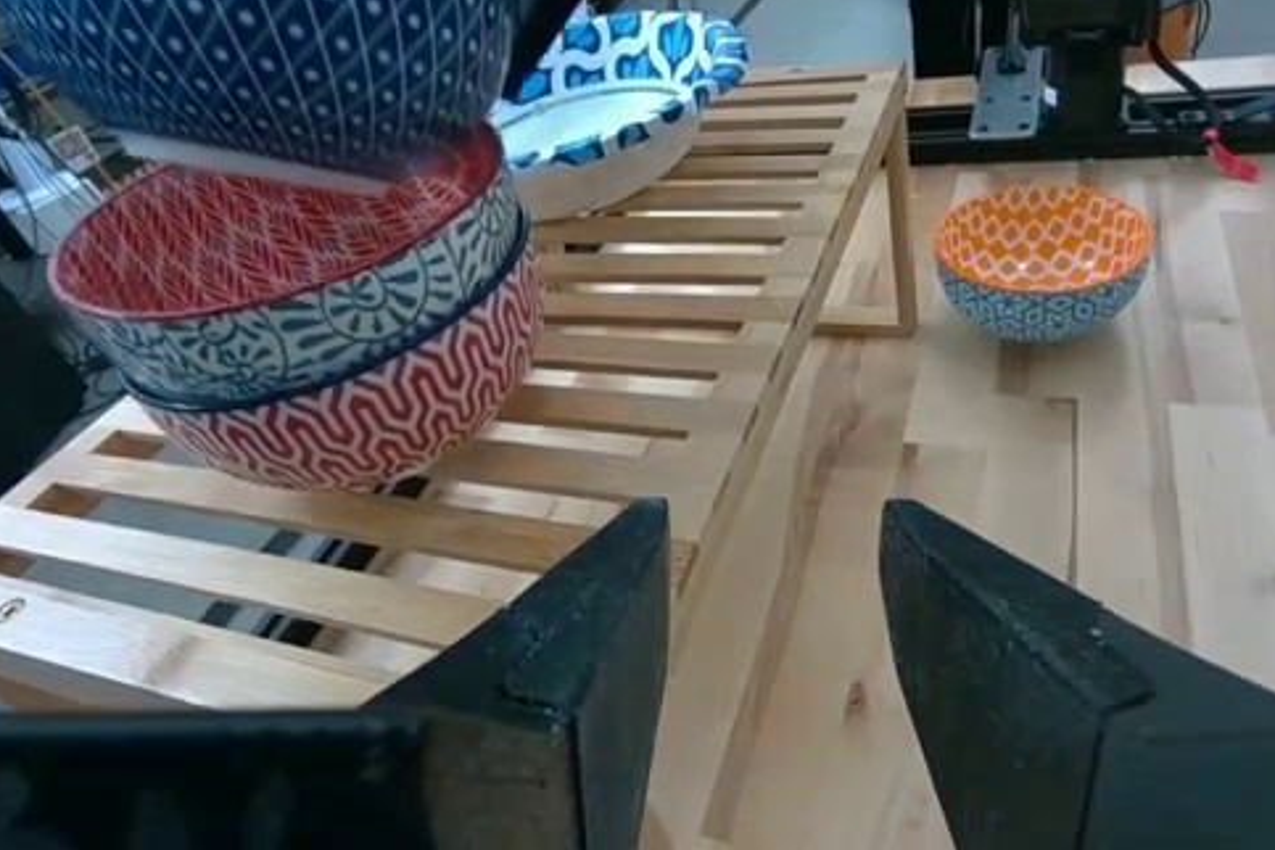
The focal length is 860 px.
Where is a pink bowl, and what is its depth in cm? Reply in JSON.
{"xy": [355, 434], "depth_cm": 21.8}
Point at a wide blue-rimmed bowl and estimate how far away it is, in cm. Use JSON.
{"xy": [624, 85], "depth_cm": 44.9}
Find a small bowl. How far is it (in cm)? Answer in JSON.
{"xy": [254, 310], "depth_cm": 18.9}
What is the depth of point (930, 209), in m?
0.66
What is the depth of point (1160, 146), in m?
0.65
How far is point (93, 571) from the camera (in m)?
0.27
